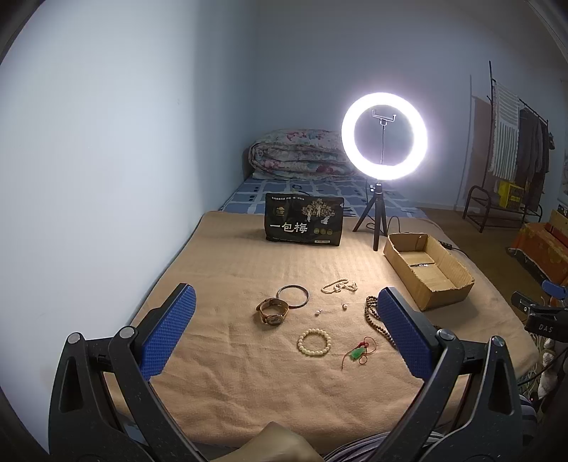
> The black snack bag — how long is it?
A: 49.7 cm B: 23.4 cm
B
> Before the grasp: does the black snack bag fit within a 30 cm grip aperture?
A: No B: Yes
B
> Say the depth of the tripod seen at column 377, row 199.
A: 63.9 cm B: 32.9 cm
A
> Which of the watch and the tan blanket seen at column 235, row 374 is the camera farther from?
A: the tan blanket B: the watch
B
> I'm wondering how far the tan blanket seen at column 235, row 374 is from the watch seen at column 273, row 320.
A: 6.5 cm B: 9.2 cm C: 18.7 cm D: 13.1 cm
D
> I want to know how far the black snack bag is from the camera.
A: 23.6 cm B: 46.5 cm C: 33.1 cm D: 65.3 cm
D
